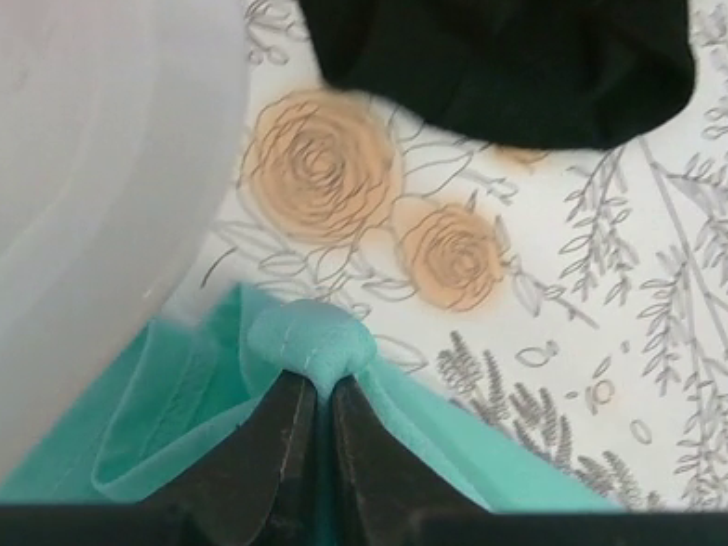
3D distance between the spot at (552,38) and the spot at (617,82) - 2.2cm
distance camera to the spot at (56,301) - 15.8cm
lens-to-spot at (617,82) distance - 19.4cm
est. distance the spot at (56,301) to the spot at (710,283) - 17.5cm
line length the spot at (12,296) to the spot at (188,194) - 4.5cm
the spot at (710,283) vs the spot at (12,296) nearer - the spot at (12,296)
